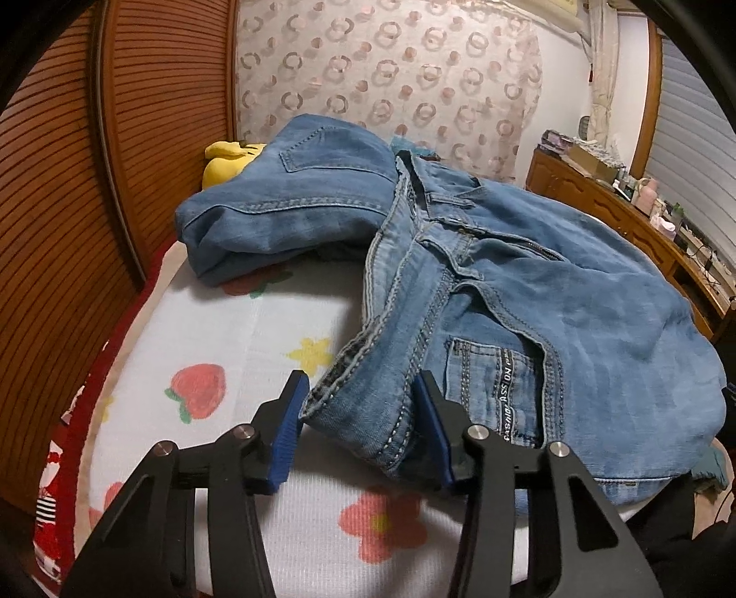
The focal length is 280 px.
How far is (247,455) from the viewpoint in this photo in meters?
0.068

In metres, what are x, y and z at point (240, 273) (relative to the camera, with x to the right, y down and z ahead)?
(-0.081, -0.026, 0.180)

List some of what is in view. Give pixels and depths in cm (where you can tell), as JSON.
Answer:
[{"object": "yellow soft toy", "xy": [228, 161], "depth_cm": 70.8}, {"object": "brown slatted door", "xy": [55, 184]}, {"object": "jeans", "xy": [506, 295], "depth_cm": 16.9}]

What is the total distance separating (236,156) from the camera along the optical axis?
72.3cm

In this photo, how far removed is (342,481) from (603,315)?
208 mm

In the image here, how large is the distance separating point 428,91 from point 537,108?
0.817 meters

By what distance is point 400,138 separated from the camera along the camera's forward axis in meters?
1.655

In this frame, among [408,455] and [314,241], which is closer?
[408,455]

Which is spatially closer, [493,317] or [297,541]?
[297,541]

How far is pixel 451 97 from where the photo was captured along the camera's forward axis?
4.709 feet

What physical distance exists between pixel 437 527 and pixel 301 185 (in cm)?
20.3

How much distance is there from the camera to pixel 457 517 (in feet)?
0.305

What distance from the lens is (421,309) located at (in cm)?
13.8

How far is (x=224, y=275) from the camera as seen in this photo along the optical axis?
17.8cm

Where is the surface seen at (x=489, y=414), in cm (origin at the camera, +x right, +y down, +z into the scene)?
(5.7, 4.5, 11.4)

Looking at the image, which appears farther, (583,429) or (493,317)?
(493,317)

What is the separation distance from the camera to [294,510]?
0.092 metres

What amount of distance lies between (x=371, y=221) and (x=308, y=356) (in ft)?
0.275
